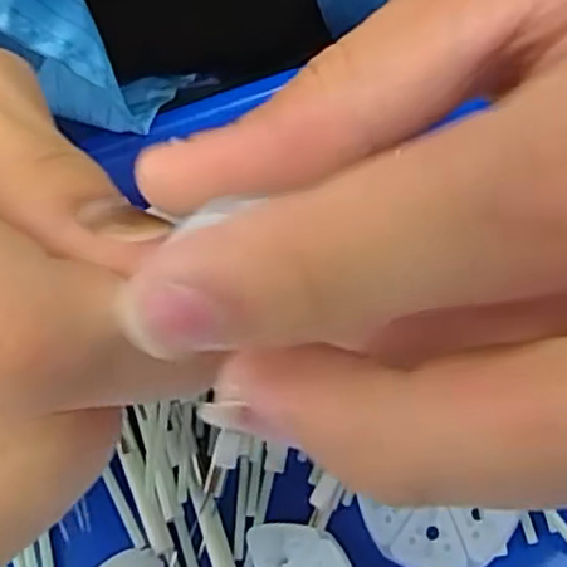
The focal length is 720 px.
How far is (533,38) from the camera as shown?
0.332ft

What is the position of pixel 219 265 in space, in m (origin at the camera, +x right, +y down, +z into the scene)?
(-0.006, -0.002, 0.078)

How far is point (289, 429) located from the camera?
0.288ft

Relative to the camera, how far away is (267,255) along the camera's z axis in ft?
0.247

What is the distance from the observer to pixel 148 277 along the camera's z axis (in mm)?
83

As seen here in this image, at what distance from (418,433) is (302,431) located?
1.4 cm

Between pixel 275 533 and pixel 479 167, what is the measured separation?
0.131m

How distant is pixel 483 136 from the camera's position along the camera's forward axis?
69mm

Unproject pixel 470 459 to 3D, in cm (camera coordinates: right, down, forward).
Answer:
(2.0, 1.8, 7.6)

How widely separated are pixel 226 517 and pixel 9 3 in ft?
0.436

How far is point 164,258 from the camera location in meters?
0.082

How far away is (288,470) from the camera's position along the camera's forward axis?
19.1cm

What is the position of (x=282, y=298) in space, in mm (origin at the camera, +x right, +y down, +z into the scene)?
(0, 1, 76)

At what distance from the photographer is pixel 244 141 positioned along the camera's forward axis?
99 millimetres

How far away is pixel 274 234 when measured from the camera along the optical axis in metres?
0.076
